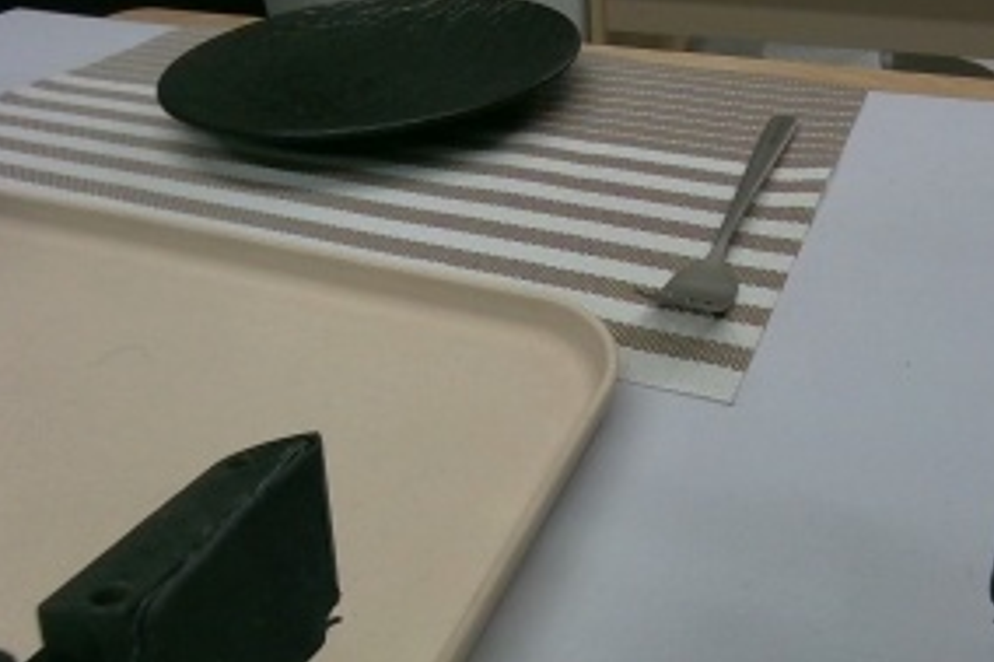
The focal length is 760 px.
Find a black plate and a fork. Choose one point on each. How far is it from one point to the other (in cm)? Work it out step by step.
Black plate: pixel (386, 64), depth: about 40.3 cm
Fork: pixel (701, 288), depth: about 25.2 cm
Gap across the image: about 20.5 cm
Depth gap = 40.3 - 25.2 = 15.1 cm
Distance = sqrt(gap across the image^2 + depth gap^2) = sqrt(20.5^2 + 15.1^2) = 25.5 cm
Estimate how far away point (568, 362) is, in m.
0.223
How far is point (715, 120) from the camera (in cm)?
35.8
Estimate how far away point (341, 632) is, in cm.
16.2
